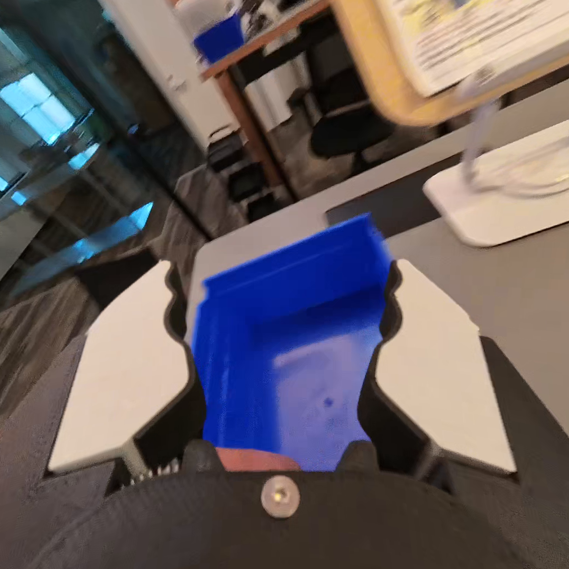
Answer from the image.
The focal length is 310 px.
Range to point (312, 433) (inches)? That's 12.0 inches.
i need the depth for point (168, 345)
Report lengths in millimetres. About 81 millimetres from the camera.
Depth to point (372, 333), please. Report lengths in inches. 13.4 inches.
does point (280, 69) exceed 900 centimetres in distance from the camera no
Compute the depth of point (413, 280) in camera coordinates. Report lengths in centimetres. 10.8 centimetres.
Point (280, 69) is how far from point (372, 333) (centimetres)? roughly 436.1 centimetres
